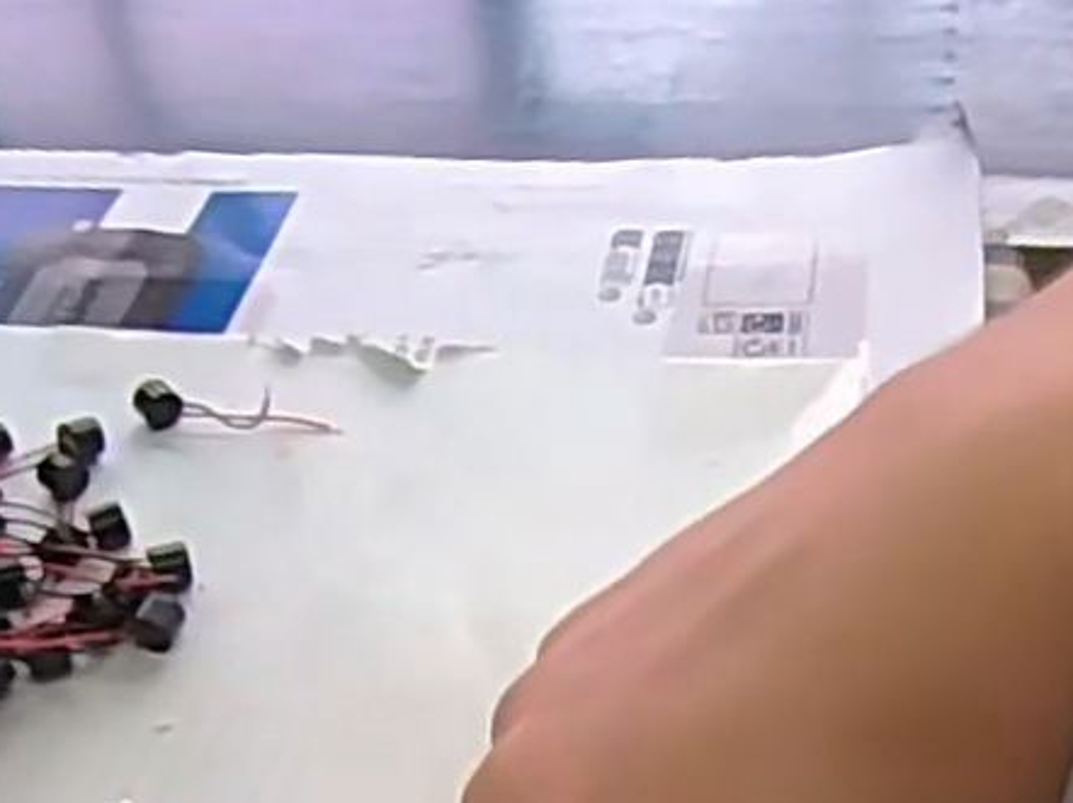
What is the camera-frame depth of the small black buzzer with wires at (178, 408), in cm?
45.6
